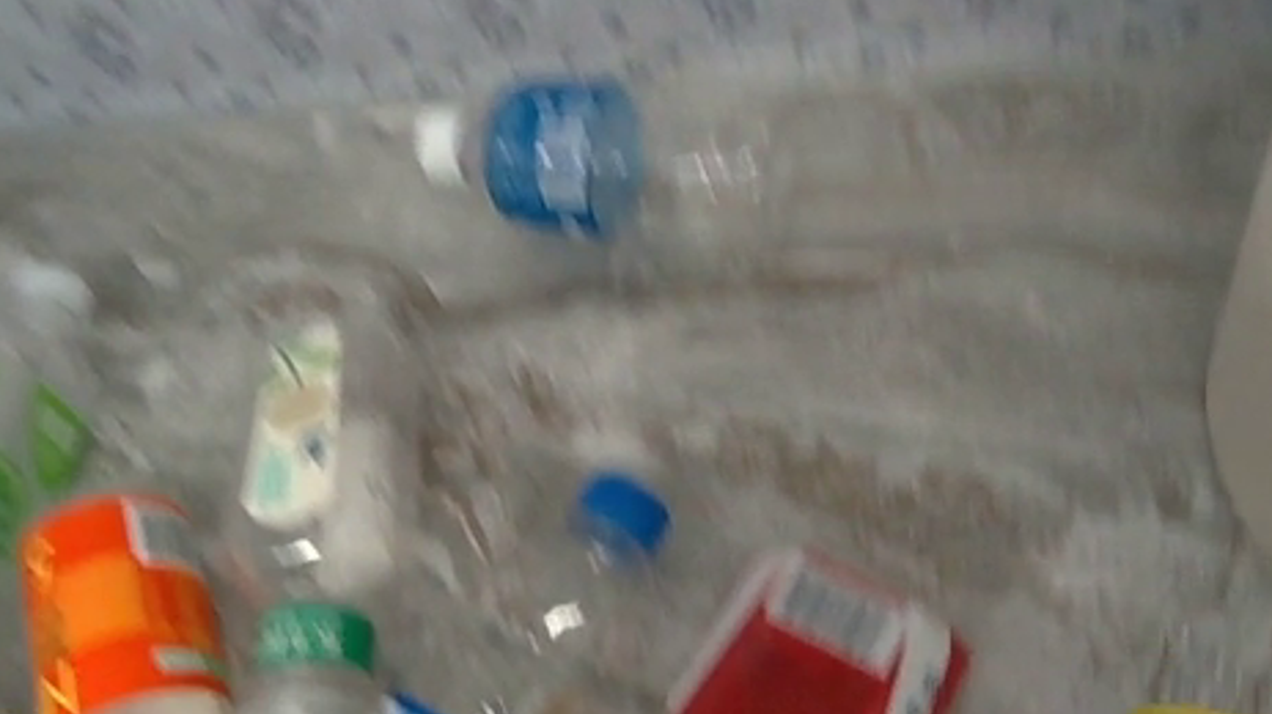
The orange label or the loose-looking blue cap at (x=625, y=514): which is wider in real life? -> orange label
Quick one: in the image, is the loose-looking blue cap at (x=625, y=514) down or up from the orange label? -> up
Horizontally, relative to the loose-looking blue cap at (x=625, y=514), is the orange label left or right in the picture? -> left
